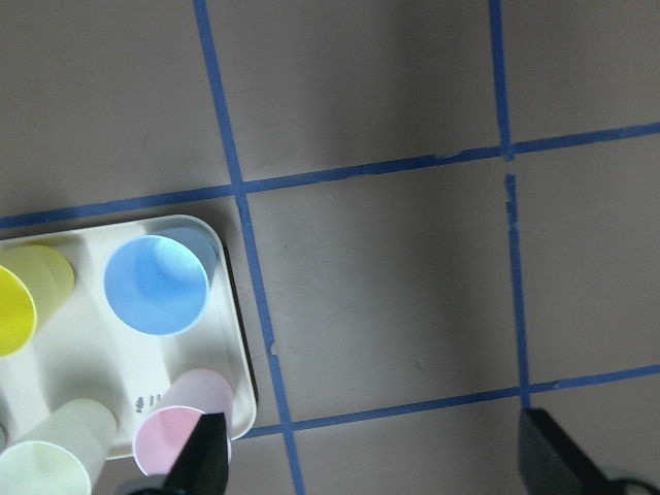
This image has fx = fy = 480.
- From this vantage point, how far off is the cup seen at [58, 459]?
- ~37.8 cm
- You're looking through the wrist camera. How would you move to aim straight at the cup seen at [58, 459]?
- left: 23.2 cm / down: 13.3 cm
